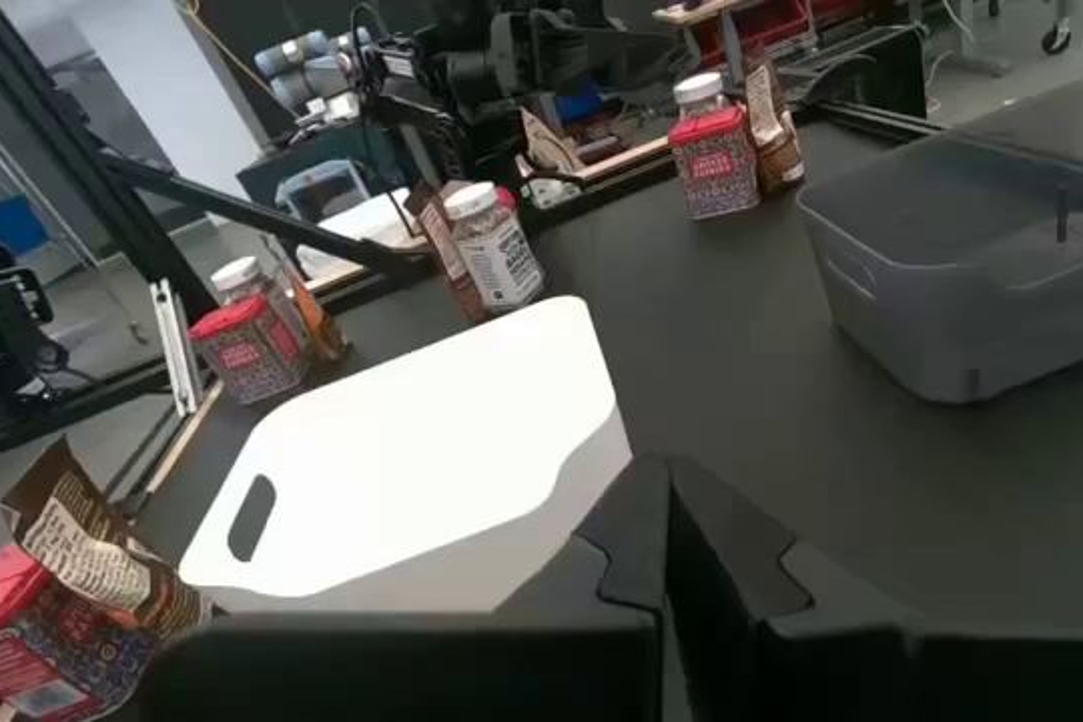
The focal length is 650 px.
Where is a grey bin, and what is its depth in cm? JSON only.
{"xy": [1033, 237], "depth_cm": 40.4}
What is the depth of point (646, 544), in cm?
7.1
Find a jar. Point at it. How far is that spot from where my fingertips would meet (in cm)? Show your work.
Where the fingertips would meet: at (670, 474), depth ≈ 10.9 cm
Jar: at (490, 239), depth ≈ 52.1 cm
Ahead = object depth - fingertip depth = 52.1 - 10.9 = 41.2 cm
Right of the fingertips ≈ -10.4 cm
Down from the fingertips ≈ -11.8 cm
Distance = √(ahead² + right² + down²) = √(41.2² + (-10.4)² + (-11.8)²) = 44.1 cm
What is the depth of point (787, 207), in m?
0.57
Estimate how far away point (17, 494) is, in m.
0.28
